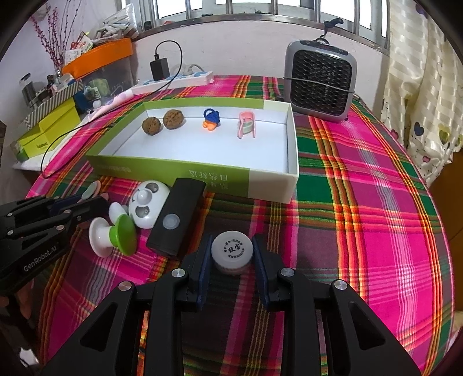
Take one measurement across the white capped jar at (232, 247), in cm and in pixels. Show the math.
True size ≈ 2.8 cm
Edge pixels: (232, 230), (232, 274)
Size in pixels = 274 − 230 = 44 px
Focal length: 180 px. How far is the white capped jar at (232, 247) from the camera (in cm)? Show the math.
Distance from the camera = focal length × true size ÷ size in pixels = 180 × 2.8 ÷ 44 = 11.5 cm
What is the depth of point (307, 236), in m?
0.131
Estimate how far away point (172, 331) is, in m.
0.046
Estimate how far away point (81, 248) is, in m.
0.127
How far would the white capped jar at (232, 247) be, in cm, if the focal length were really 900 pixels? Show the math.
Distance from the camera = focal length × true size ÷ size in pixels = 900 × 2.8 ÷ 44 = 57.3 cm
